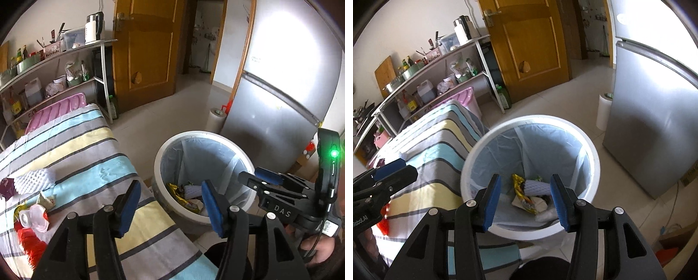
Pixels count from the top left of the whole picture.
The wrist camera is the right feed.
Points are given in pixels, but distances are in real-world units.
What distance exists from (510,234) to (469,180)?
12.6 cm

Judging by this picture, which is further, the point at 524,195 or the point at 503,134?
the point at 524,195

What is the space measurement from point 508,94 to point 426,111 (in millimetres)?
880

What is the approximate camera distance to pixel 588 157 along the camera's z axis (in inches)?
8.11

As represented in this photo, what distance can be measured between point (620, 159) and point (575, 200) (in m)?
0.687

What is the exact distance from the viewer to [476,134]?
1.638 feet

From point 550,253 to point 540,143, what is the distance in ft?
1.645

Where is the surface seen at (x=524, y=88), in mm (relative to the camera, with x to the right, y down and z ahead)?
(2, -554, 1234)

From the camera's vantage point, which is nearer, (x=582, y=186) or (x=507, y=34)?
(x=582, y=186)

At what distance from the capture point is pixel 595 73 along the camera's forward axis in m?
1.509

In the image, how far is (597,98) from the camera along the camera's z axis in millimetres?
1084

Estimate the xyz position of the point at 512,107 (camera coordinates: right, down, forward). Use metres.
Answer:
(-0.119, -0.365, 1.244)

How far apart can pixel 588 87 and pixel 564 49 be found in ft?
1.642

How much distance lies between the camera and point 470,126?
0.462 metres

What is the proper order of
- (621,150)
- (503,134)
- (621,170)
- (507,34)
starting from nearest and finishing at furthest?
1. (503,134)
2. (621,150)
3. (621,170)
4. (507,34)

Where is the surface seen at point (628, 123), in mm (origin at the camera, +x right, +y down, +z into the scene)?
(449, -91, 435)

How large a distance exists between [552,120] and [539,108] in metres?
0.910

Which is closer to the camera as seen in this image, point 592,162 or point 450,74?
point 592,162

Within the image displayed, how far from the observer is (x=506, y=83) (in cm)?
112.9

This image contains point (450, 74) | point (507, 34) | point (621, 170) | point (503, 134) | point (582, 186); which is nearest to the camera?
point (582, 186)

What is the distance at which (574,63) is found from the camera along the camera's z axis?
1.915 metres

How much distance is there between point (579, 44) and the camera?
1.849m

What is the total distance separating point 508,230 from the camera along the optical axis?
0.481ft
